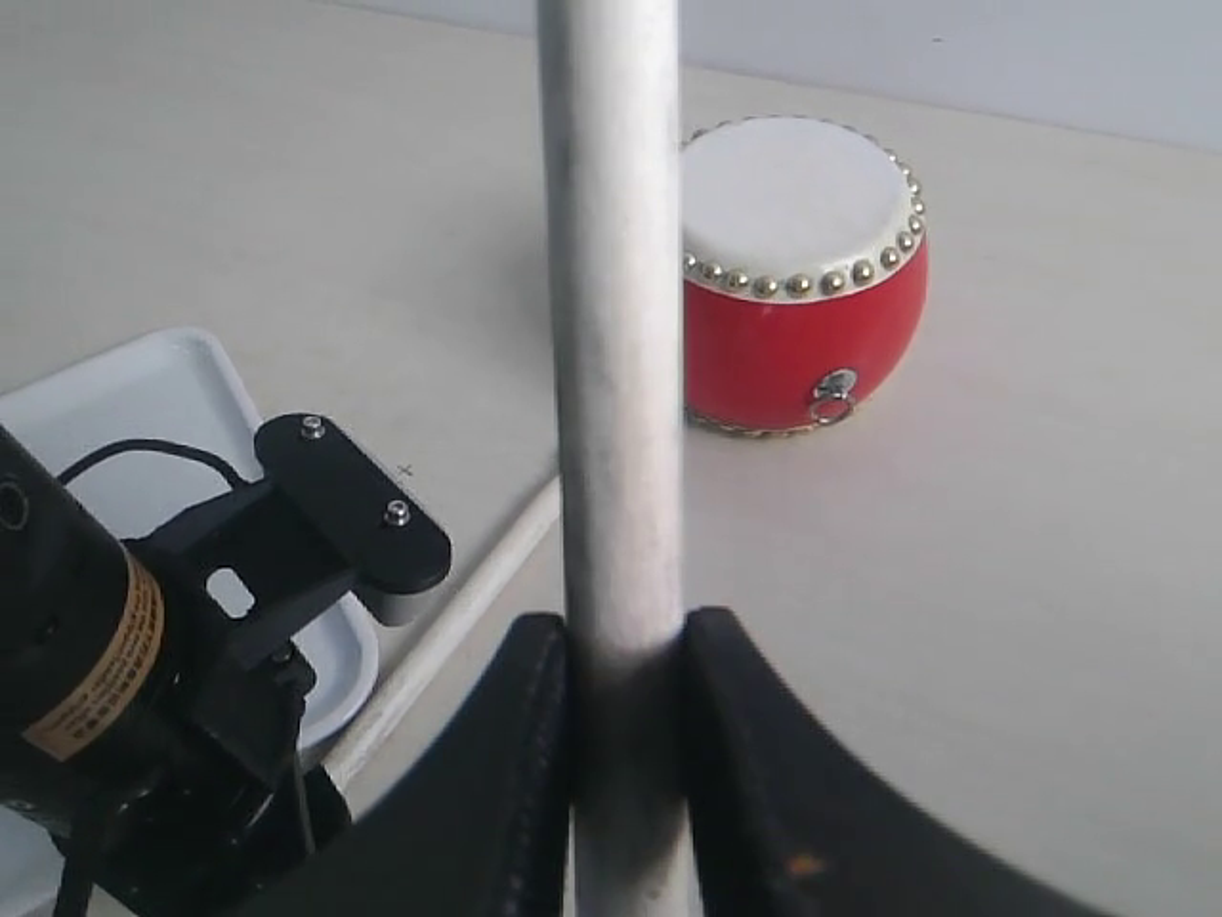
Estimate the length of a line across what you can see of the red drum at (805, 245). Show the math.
Actual size ≈ 14.1 cm
Endpoints: (803, 118), (808, 426)
Size in pixels = √((808 - 803)² + (426 - 118)²) = 308 px
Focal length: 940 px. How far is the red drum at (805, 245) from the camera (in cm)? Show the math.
Distance from the camera = focal length × actual size / size in pixels = 940 × 14.1 / 308 = 43.0 cm
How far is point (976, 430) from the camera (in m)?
0.448
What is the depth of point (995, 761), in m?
0.352
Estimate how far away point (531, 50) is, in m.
0.690
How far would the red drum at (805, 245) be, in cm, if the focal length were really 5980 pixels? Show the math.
Distance from the camera = focal length × actual size / size in pixels = 5980 × 14.1 / 308 = 273.8 cm
